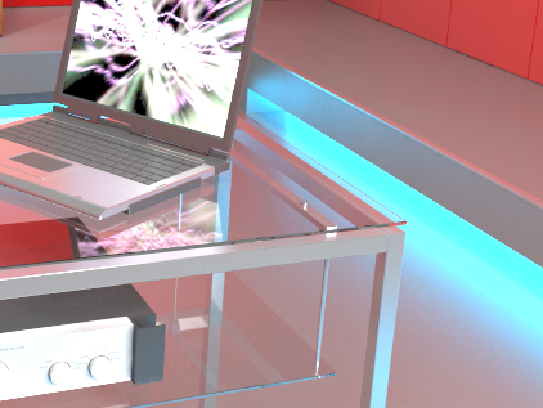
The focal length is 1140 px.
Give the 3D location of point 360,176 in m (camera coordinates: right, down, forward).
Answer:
(0.29, -0.09, 3.76)

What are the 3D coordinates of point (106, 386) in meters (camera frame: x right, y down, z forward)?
(-0.21, 0.23, 1.44)

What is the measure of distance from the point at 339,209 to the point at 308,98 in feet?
7.97

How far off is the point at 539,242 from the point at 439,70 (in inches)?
54.6

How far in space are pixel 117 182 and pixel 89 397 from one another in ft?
0.90

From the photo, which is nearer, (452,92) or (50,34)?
(452,92)

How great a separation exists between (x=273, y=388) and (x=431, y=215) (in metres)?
1.19

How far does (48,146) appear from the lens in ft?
5.23

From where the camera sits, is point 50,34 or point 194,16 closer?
point 194,16

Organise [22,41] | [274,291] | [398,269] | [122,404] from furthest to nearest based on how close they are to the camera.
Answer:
1. [22,41]
2. [274,291]
3. [398,269]
4. [122,404]

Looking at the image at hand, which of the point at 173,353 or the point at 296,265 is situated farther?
the point at 296,265

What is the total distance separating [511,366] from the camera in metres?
2.62

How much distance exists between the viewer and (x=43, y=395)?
141cm

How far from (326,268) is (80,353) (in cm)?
33

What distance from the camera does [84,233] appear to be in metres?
1.36

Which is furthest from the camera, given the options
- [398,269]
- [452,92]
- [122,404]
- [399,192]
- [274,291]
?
[452,92]

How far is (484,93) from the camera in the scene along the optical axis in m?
3.89

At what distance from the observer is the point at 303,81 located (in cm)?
393

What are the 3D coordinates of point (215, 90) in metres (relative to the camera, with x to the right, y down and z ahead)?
(-0.08, -0.16, 1.60)

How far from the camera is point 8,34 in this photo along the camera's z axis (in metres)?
4.24

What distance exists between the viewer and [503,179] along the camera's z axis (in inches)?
120

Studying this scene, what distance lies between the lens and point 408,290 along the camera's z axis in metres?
2.96

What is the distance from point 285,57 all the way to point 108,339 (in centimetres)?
289
